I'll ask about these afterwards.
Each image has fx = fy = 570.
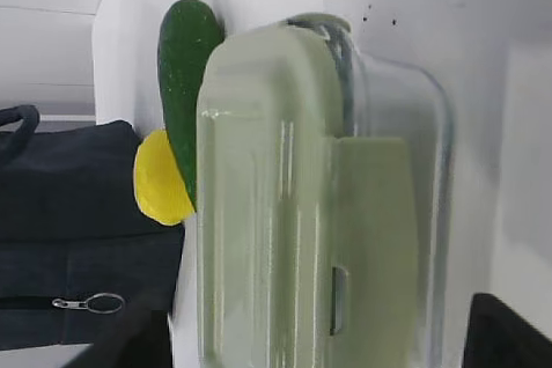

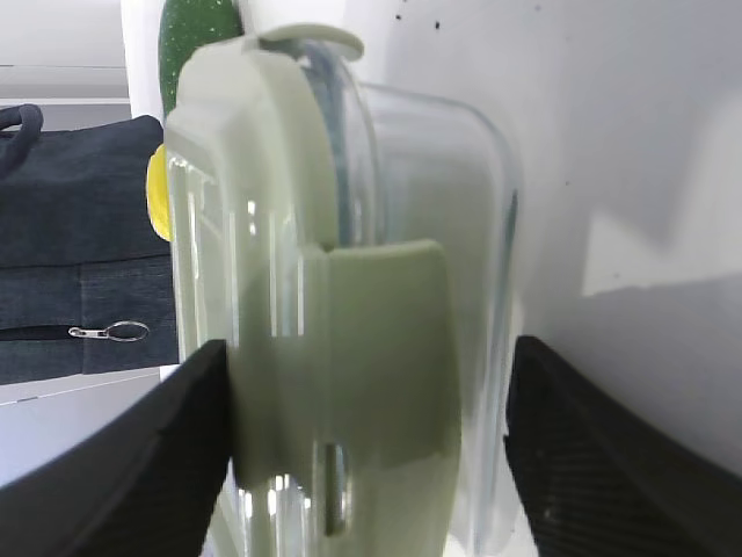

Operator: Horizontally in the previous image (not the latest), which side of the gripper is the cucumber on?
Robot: left
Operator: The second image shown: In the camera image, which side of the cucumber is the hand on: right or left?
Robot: right
